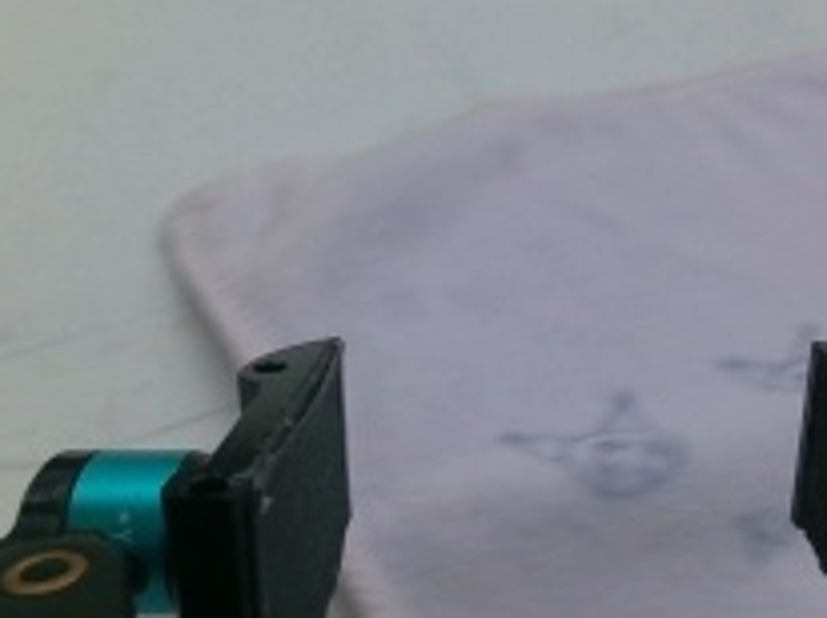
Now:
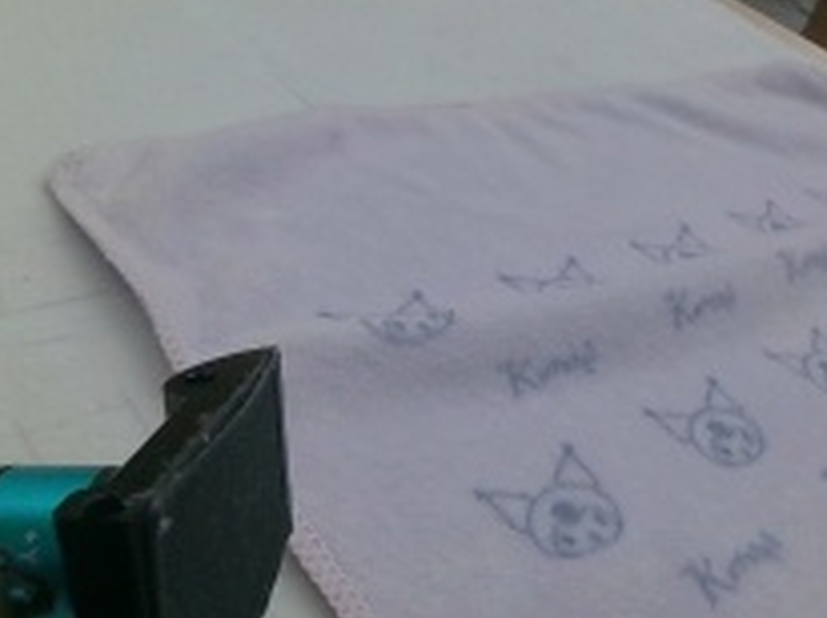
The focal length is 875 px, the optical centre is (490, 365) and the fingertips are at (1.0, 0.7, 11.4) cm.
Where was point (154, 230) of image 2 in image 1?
[296, 309]
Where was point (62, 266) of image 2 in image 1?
[184, 366]
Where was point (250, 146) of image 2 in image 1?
[409, 171]
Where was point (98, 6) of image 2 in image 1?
out of view
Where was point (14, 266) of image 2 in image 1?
[127, 368]
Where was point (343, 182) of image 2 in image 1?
[522, 221]
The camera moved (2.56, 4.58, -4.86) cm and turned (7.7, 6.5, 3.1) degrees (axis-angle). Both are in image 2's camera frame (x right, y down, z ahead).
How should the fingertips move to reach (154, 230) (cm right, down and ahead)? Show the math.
Same point in image 1: (296, 309)
Lens distortion: small
With the camera's turn undone = (296, 309) rotated by (-7.7, -6.5, -3.1) degrees = (189, 441)
Disparity in y = 441 - 230 = 211 px
Pixels from centre = 441 - 365 = 76 px
Depth = (focal length × move down - pixels from centre × move ahead) / disparity = (875 × 4.58 - 76 × (-4.86)) / 211 = (4007.5 - (-369.36)) / 211 = 4376.86 / 211 = 20.7 cm
Right of the camera = (x - centre x) × depth / focal length = (154 - 490) × 20.7 / 875 = -7.9 cm
Down from the camera = (y - centre y) × depth / focal length = (230 - 365) × 20.7 / 875 = -3.2 cm
From the fingertips = (right, down, depth) - fingertips = (-7.9, -3.2, 20.7) - (1.0, 0.7, 11.4) = (-8.9, -3.9, 9.3) cm
If I closed now, would that point be between the fingertips? no
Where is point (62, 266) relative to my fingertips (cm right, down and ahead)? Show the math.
Same point in image 1: (184, 366)
Lens distortion: small
With the camera's turn undone = (184, 366) rotated by (-7.7, -6.5, -3.1) degrees = (67, 508)
Disparity in y = 508 - 266 = 242 px
Pixels from centre = 508 - 365 = 143 px
Depth = (focal length × move down - pixels from centre × move ahead) / disparity = (875 × 4.58 - 143 × (-4.86)) / 242 = (4007.5 - (-694.98)) / 242 = 4702.48 / 242 = 19.4 cm
Right of the camera = (x - centre x) × depth / focal length = (62 - 490) × 19.4 / 875 = -9.5 cm
Down from the camera = (y - centre y) × depth / focal length = (266 - 365) × 19.4 / 875 = -2.2 cm
From the fingertips = (right, down, depth) - fingertips = (-9.5, -2.2, 19.4) - (1.0, 0.7, 11.4) = (-10.5, -2.9, 8.0) cm
If I closed now, would that point be between the fingertips? no
